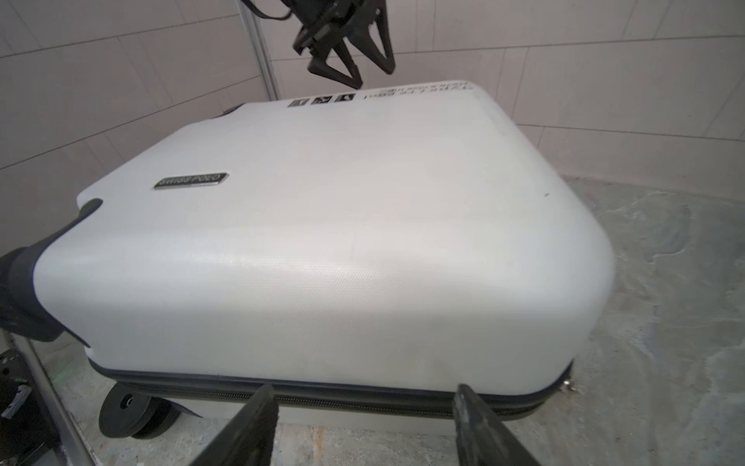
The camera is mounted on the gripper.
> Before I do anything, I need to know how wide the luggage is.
It's about 0.303 meters across.
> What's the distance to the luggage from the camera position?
It's roughly 0.119 meters from the lens.
